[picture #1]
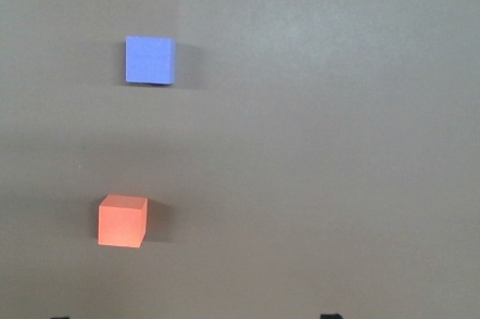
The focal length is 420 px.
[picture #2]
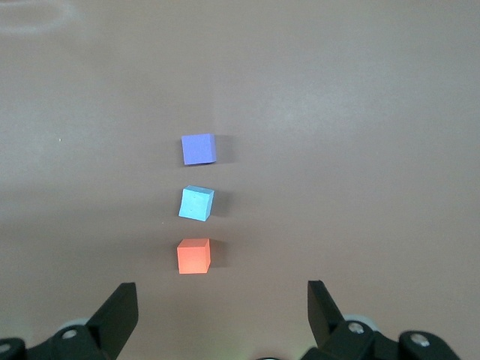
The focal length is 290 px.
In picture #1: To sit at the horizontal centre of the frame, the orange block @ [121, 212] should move right.
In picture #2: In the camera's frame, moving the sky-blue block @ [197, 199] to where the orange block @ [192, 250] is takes 0.014 meters to the left, 0.114 meters down and 0.015 meters forward.
